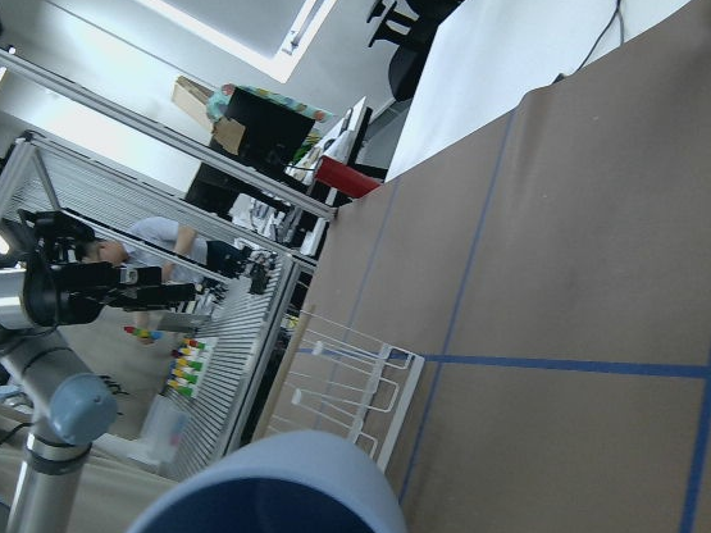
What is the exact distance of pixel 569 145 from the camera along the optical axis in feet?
2.37

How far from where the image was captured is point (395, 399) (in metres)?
0.87

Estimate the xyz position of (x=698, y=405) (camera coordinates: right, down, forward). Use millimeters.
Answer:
(252, 102, 429)

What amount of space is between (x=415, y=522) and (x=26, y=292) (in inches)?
19.97

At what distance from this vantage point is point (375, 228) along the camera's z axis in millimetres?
1282

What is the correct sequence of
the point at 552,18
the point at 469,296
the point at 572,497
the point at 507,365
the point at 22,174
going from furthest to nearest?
the point at 22,174 → the point at 552,18 → the point at 469,296 → the point at 507,365 → the point at 572,497

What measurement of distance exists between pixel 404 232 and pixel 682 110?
594 mm

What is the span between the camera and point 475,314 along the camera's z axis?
761 millimetres

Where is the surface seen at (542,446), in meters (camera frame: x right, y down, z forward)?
(0.178, 0.172, 0.558)

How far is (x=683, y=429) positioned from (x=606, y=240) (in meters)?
0.22

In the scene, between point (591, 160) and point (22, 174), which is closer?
point (591, 160)

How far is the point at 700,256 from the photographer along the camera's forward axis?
48.0cm

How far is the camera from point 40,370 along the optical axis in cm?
65.5

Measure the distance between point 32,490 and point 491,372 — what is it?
537 millimetres

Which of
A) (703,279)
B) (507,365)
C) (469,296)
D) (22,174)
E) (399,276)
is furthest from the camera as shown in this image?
(22,174)

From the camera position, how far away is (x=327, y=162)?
148.1 cm

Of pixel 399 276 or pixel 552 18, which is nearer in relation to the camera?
pixel 399 276

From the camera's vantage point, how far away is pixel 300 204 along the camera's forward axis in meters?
1.60

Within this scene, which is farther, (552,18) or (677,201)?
(552,18)

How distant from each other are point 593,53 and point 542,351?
58.4 cm

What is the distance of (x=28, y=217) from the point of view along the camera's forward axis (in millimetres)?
646

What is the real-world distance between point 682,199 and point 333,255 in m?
1.02

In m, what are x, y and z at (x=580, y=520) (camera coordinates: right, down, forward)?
(0.187, 0.211, 0.483)
